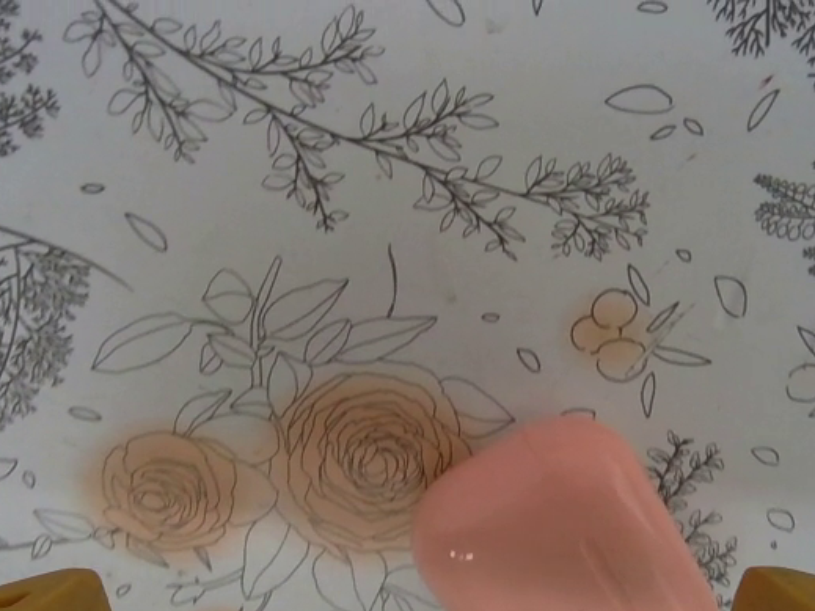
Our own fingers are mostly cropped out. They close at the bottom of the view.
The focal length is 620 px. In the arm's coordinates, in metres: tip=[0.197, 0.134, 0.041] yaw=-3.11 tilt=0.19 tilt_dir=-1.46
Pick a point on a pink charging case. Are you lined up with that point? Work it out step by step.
Pink charging case: pixel (550, 550)
Spot straight below the gripper: (422, 548)
Error right in the image ≈ 0.021 m
Error up in the image ≈ 0.003 m
Image right, in the arm's axes = (cos(yaw), sin(yaw)) = (cos(-3.11), sin(-3.11)) = (-1.000, -0.032)
Image up, in the arm's axes = (-sin(yaw), cos(yaw)) = (0.032, -1.000)
Move = error right × image right + error up × image up = 0.021 × (-1.000, -0.032) + 0.003 × (0.032, -1.000) = (-0.021, -0.004) m
Goal = tip + move = (0.197, 0.134) + (-0.021, -0.004) = (0.176, 0.130) m
Length of the move = √((-0.021)² + (-0.004)²) = 0.021 m
Lined up (within 0.02 m)? 0.021 ≥ 0.02, so no
